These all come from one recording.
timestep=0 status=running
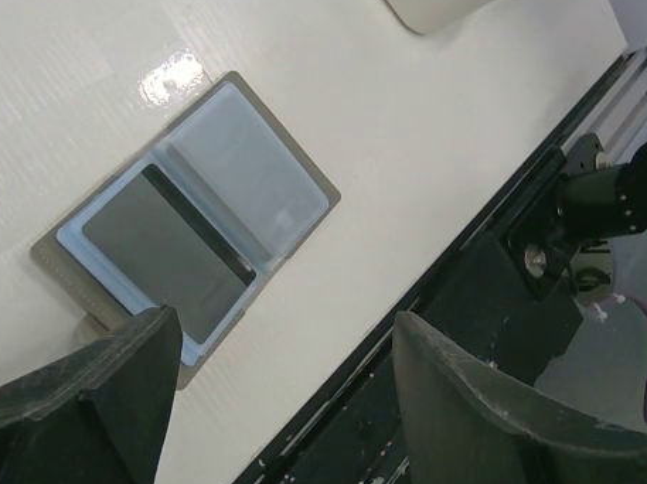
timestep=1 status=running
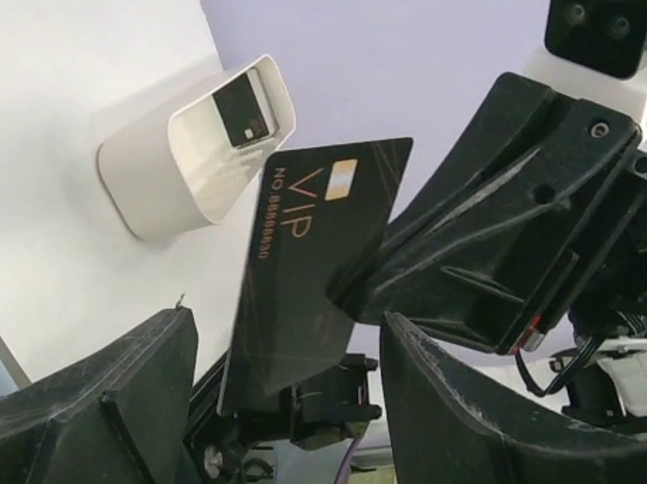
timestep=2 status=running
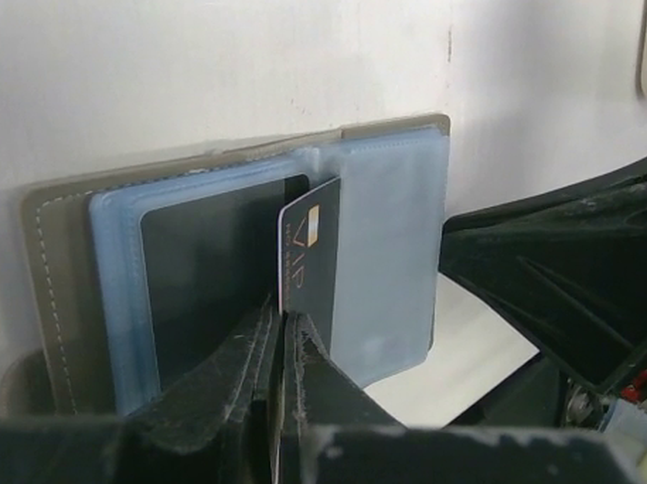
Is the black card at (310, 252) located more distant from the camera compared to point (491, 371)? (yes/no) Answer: No
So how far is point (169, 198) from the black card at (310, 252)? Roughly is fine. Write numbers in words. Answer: Four centimetres
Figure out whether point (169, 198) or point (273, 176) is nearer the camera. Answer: Point (169, 198)
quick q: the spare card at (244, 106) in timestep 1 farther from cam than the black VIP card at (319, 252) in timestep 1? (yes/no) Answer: Yes
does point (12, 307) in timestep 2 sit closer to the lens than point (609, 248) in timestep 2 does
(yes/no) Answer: Yes
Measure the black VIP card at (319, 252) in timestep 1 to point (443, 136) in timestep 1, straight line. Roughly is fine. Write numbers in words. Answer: Sixty-two centimetres
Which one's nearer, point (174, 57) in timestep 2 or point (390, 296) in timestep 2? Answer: Point (174, 57) in timestep 2
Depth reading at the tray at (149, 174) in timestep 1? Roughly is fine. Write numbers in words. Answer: Forty-four centimetres
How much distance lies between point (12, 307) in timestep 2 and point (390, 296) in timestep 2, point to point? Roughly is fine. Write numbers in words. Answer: Thirteen centimetres
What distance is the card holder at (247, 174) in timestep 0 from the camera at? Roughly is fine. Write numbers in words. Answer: Thirty-two centimetres
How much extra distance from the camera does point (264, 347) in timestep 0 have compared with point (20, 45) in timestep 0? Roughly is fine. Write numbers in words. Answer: Six centimetres
